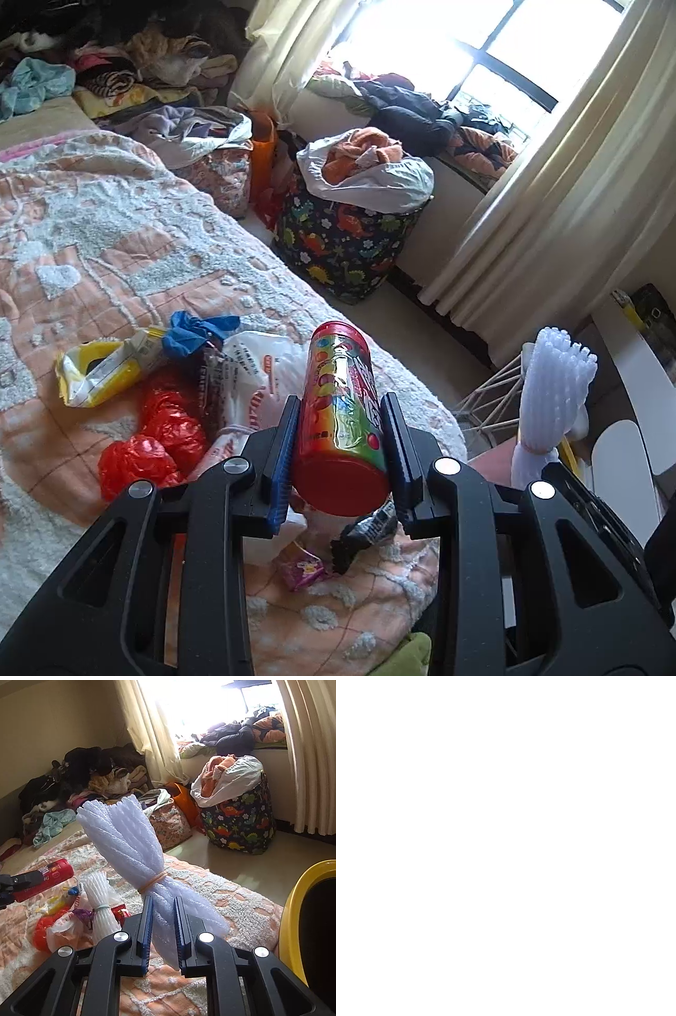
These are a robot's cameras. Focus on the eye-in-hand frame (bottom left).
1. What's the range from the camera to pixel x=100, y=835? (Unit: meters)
0.126 m
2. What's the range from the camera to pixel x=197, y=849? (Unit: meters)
1.386 m
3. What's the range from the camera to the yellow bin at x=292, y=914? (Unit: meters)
0.151 m
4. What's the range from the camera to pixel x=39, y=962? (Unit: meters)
0.219 m
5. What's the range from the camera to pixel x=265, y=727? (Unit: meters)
0.936 m
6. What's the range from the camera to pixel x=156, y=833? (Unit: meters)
1.421 m
